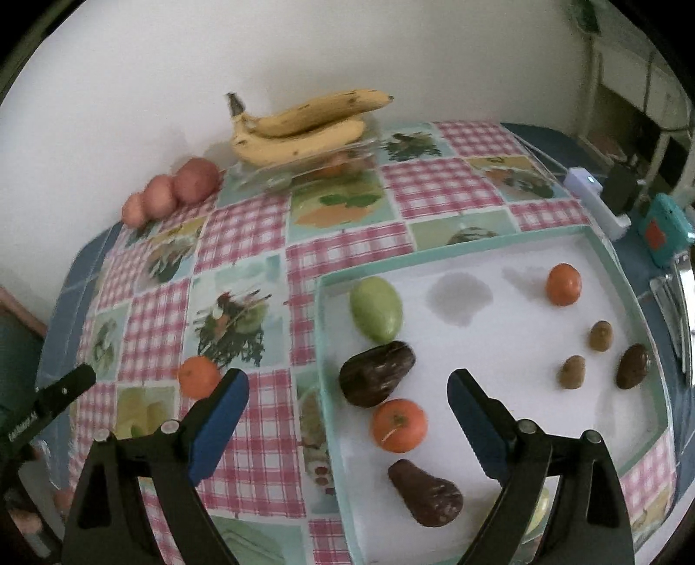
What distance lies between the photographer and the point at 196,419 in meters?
0.071

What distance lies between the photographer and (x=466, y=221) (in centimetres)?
24.5

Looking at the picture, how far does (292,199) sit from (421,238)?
172mm

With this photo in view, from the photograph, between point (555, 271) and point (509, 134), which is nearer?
point (555, 271)

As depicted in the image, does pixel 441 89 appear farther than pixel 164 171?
No

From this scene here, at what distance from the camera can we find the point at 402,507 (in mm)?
140

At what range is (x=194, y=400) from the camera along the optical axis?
20.9cm

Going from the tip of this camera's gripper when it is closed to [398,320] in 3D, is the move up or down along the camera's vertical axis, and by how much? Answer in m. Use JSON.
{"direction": "up", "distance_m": 0.021}

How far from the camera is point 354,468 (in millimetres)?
161

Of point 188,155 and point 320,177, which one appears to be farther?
point 188,155

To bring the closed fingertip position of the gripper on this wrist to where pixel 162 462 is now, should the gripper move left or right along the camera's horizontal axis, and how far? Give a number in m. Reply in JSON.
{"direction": "left", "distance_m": 0.052}

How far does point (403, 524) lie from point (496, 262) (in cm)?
23.4

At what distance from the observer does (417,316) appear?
0.691ft

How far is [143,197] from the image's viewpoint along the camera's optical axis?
348mm

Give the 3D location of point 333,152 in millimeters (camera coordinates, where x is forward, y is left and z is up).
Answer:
(278, 15, 170)

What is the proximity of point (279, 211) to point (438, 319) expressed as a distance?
224mm

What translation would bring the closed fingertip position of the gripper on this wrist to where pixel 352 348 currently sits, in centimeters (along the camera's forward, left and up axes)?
(7.8, -0.4, -0.3)

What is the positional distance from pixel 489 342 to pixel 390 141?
33.1 cm

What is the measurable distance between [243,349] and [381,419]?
140 millimetres

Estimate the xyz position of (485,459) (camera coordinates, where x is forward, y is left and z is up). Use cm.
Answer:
(6.8, -4.6, -5.4)

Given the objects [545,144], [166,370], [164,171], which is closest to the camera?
[166,370]

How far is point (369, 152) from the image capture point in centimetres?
27.9

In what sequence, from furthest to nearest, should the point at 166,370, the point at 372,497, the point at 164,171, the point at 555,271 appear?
the point at 164,171 → the point at 166,370 → the point at 555,271 → the point at 372,497

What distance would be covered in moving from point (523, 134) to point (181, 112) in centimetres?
61.9

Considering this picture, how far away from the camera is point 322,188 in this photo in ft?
1.043

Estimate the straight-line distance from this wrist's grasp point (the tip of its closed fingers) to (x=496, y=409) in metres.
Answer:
0.074

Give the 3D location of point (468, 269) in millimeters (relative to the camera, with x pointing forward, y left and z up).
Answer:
(222, -111, 26)
